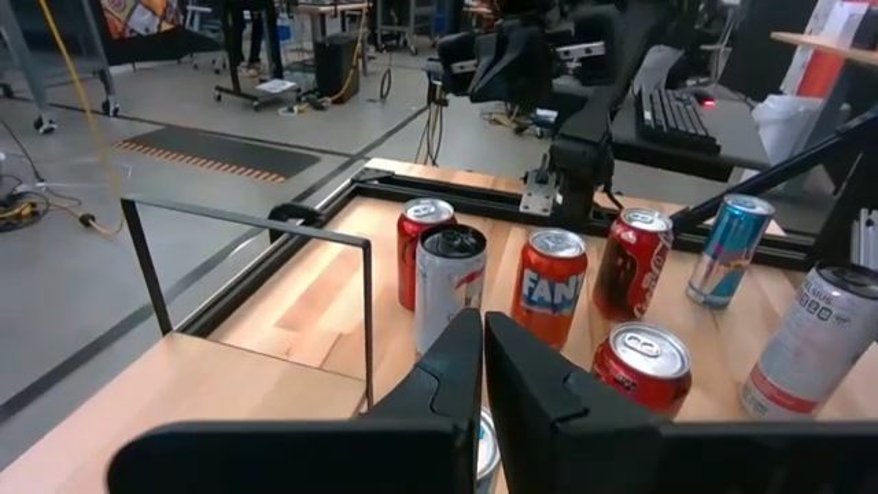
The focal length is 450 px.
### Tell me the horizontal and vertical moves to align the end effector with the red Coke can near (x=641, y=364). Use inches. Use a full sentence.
The sideways and vertical offset from the gripper's axis to the red Coke can near (x=641, y=364) is 4.8 in to the right and 4.6 in down.

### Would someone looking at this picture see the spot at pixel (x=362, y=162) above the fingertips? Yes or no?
Yes.

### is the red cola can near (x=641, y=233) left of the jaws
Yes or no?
No

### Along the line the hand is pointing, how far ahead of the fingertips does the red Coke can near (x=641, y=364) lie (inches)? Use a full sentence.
In the pointing direction, the distance still to close between the jaws and the red Coke can near (x=641, y=364) is 6.1 in.

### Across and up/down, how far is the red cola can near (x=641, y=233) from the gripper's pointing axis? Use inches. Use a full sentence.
The alignment correction needed for the red cola can near (x=641, y=233) in the tool frame is 7.8 in to the right and 3.4 in down.

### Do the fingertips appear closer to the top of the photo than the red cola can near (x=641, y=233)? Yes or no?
No.

